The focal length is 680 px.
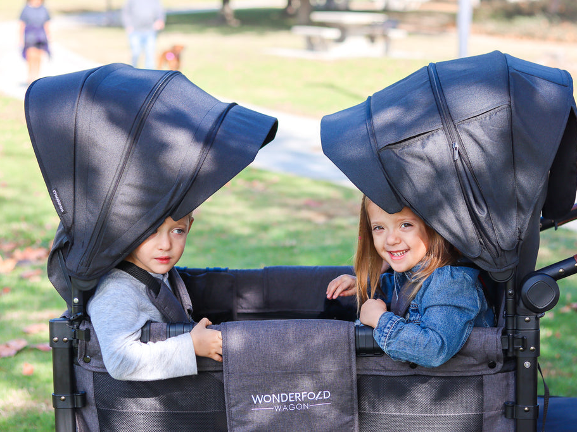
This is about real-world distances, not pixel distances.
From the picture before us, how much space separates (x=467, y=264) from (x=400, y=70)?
41.5 feet

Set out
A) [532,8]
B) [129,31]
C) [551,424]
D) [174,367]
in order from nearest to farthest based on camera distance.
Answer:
1. [174,367]
2. [551,424]
3. [129,31]
4. [532,8]

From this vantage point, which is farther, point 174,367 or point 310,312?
point 310,312

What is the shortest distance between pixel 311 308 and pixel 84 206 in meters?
1.29

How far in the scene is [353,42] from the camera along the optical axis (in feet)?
57.6

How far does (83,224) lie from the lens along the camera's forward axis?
220cm

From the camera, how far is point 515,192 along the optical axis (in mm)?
2079

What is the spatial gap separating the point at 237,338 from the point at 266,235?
141 inches

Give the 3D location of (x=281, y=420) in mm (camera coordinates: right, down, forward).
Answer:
(-22, 658, 2188)

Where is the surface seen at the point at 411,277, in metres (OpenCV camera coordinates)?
(0.44, 0.22, 2.44)

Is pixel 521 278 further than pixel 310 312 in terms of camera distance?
No

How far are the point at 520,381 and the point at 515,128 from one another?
78 cm

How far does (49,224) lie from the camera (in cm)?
587

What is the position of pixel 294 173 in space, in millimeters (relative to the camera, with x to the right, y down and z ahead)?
(69, -458, 7348)

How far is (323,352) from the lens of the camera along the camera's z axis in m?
2.13

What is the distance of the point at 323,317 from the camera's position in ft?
10.2

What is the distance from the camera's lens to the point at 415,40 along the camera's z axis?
21.6 m

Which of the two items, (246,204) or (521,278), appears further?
(246,204)

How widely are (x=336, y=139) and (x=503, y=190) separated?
0.57m

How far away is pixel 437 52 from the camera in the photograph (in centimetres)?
1809

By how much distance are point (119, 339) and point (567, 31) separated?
22457 millimetres

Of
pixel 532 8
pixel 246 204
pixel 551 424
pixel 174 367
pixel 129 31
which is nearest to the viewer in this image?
pixel 174 367

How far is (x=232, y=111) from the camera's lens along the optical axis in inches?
98.1
